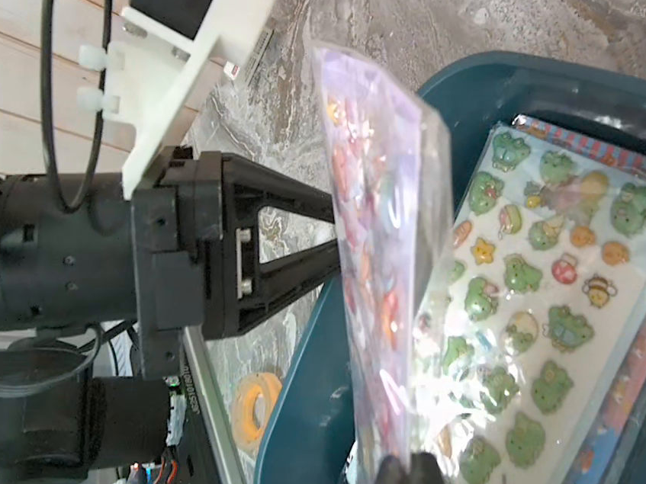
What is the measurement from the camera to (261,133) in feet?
1.576

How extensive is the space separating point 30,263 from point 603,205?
21.4cm

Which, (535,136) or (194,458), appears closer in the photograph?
(535,136)

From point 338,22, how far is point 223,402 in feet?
0.988

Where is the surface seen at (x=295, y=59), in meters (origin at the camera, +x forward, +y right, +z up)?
(0.459, -0.022, 0.154)

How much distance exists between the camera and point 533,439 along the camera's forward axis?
0.198m

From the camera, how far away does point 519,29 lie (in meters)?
0.271

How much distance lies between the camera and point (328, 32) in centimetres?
42.5

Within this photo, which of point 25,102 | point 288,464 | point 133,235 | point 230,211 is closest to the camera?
point 133,235

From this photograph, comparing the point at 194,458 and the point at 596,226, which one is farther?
the point at 194,458

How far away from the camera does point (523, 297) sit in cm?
20.8

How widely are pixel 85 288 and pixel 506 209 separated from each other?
16.8cm

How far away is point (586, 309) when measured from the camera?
7.53 inches

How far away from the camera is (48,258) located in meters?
0.200

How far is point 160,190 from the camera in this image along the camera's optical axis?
0.188 meters

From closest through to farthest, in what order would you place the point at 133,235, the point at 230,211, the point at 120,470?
the point at 133,235 → the point at 230,211 → the point at 120,470

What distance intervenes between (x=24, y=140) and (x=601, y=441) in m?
0.659

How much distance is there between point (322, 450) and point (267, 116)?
11.21 inches

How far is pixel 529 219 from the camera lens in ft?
0.692

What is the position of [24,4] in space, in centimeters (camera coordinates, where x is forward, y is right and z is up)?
(54.2, -28.3, 21.8)

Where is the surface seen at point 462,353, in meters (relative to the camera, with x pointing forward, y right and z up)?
(0.223, 0.062, -0.045)

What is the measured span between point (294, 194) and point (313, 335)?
0.083m

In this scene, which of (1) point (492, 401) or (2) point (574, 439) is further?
(1) point (492, 401)
